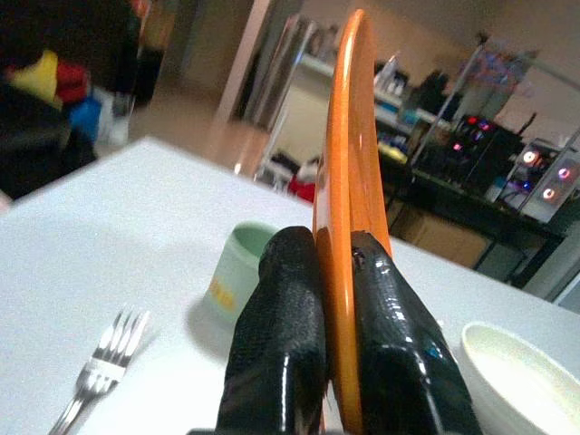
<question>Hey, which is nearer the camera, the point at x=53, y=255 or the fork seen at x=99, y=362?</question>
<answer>The fork seen at x=99, y=362 is closer to the camera.</answer>
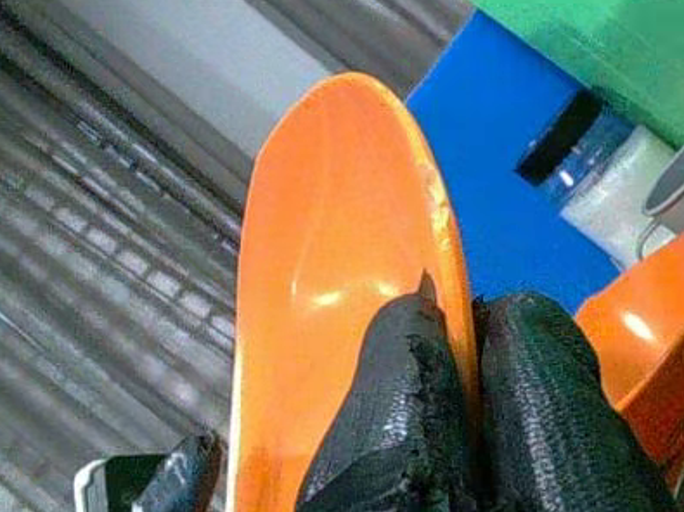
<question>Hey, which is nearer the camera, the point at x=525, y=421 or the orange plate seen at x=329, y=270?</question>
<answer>The point at x=525, y=421 is closer to the camera.</answer>
